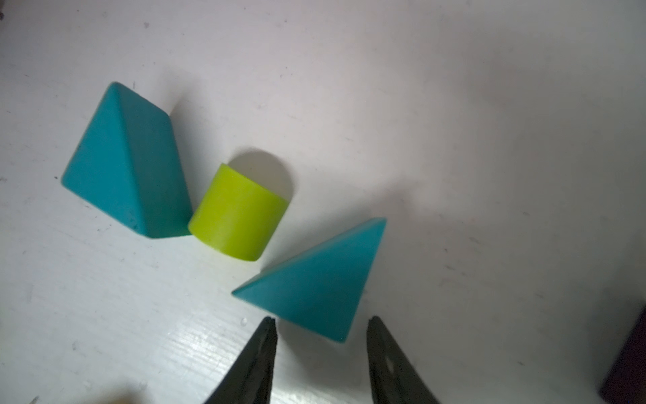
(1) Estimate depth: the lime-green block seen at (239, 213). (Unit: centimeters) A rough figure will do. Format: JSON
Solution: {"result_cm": 9}
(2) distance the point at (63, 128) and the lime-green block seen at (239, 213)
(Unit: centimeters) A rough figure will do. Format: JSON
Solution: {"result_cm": 11}
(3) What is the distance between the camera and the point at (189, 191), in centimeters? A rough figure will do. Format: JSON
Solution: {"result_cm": 11}
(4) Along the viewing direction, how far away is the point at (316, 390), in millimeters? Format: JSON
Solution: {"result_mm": 100}
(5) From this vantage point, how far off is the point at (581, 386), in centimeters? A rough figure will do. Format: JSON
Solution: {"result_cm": 9}
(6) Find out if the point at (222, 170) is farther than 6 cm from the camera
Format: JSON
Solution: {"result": true}
